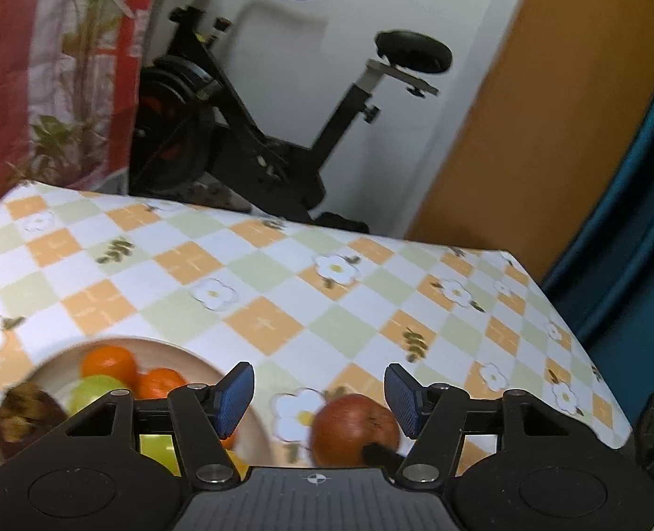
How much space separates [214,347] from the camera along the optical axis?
280mm

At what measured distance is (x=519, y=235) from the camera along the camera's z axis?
635 mm

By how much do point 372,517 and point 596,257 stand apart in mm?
785

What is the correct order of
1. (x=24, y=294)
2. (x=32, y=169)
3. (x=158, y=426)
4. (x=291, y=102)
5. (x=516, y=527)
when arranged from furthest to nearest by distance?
(x=291, y=102)
(x=32, y=169)
(x=24, y=294)
(x=158, y=426)
(x=516, y=527)

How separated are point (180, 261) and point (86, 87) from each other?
0.72 meters

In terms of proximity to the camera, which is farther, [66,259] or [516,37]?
[516,37]

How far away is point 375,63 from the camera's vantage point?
0.80 metres

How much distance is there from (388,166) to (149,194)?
2.870 ft

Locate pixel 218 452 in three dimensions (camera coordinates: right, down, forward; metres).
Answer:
(-0.023, 0.039, 0.064)

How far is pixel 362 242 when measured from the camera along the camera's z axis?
0.49m

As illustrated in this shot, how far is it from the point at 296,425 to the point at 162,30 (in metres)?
1.42

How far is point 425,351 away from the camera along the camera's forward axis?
35.8 cm

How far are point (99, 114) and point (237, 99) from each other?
0.41m

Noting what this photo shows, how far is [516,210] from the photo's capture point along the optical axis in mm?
610

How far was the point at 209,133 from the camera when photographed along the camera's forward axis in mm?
1007

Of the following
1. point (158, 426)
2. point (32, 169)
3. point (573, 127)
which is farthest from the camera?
point (32, 169)

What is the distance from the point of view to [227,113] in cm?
95.0

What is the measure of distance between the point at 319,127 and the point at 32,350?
1.16m

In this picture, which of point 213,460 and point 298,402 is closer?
point 213,460

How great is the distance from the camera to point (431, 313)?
1.357 ft

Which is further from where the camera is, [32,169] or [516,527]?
[32,169]

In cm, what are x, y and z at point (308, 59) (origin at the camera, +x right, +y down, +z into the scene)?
(-6.1, -72.2, 107.2)

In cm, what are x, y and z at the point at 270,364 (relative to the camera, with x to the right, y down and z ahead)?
(-4.8, 8.4, 28.6)
